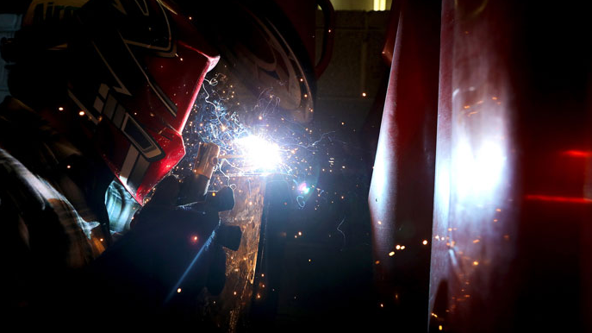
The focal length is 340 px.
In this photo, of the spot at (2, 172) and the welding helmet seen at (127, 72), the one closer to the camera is the spot at (2, 172).
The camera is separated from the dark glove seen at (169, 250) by 0.467 meters.
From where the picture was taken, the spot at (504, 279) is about 0.291 meters away.
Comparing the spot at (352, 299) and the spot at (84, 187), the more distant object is the spot at (352, 299).
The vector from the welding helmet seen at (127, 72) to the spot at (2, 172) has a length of 0.223 meters.
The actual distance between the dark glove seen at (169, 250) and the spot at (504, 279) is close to 0.389 meters.
